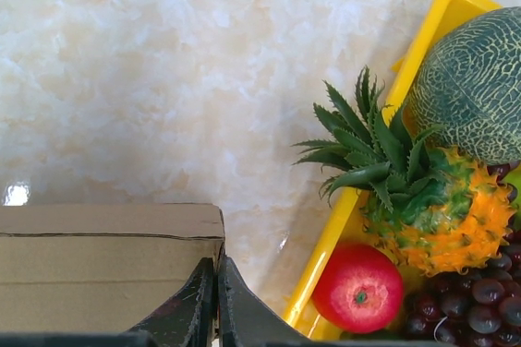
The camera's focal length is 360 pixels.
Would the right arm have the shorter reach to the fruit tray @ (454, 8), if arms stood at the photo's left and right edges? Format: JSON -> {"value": "yes"}
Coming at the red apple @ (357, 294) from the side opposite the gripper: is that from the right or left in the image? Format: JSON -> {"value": "right"}
